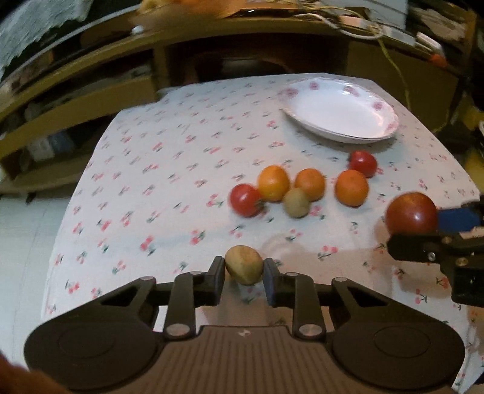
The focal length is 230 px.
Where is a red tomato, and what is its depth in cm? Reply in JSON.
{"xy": [244, 197], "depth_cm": 19.0}
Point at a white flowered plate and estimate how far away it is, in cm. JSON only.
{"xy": [340, 111], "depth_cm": 30.1}
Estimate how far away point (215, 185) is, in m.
0.230
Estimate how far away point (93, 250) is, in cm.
18.2
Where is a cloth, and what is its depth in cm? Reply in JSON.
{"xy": [148, 208], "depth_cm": 21.3}
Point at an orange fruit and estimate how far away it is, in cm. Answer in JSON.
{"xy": [273, 179], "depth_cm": 19.8}
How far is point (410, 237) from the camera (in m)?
0.109
